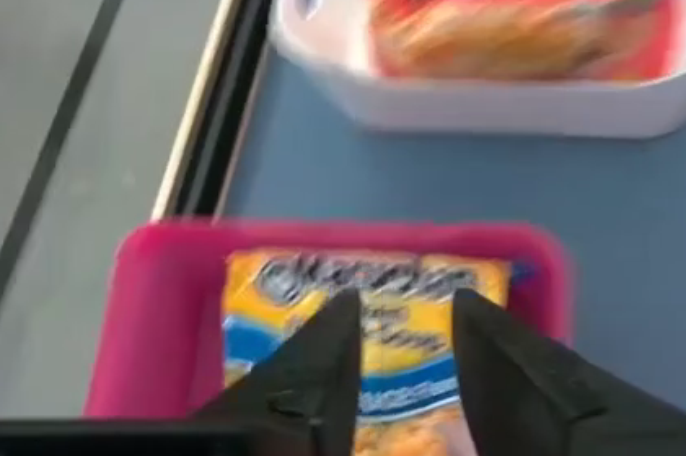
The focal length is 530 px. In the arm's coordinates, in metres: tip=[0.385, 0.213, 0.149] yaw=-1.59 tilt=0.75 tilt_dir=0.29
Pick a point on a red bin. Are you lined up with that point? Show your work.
Red bin: at (160, 311)
Where the gripper would land if it went straight down: (469, 368)
Error right in the picture ≈ -0.136 m
Error up in the picture ≈ 0.025 m
Picture right, in the arm's axes = (cos(yaw), sin(yaw)) = (cos(-1.59), sin(-1.59)) = (-0.019, -1.000)
Picture up, in the arm's axes = (-sin(yaw), cos(yaw)) = (1.000, -0.019)
Move = error right × picture right + error up × picture up = -0.136 × (-0.019, -1.000) + 0.025 × (1.000, -0.019) = (0.028, 0.136) m
Target = tip + move = (0.385, 0.213) + (0.028, 0.136) = (0.413, 0.349) m
Length of the move = √(0.028² + 0.136²) = 0.139 m
Lined up (within 0.02 m)? 0.139 ≥ 0.02, so no
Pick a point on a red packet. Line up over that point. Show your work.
Red packet: at (518, 0)
Where the gripper would land if it went straight down: (469, 368)
Error right in the picture ≈ 0.034 m
Error up in the picture ≈ 0.111 m
Picture right, in the arm's axes = (cos(yaw), sin(yaw)) = (cos(-1.59), sin(-1.59)) = (-0.019, -1.000)
Picture up, in the arm's axes = (-sin(yaw), cos(yaw)) = (1.000, -0.019)
Move = error right × picture right + error up × picture up = 0.034 × (-0.019, -1.000) + 0.111 × (1.000, -0.019) = (0.110, -0.036) m
Target = tip + move = (0.385, 0.213) + (0.110, -0.036) = (0.495, 0.177) m
Length of the move = √(0.110² + (-0.036)²) = 0.116 m
Lined up already (within 0.02 m)? 0.116 ≥ 0.02, so no
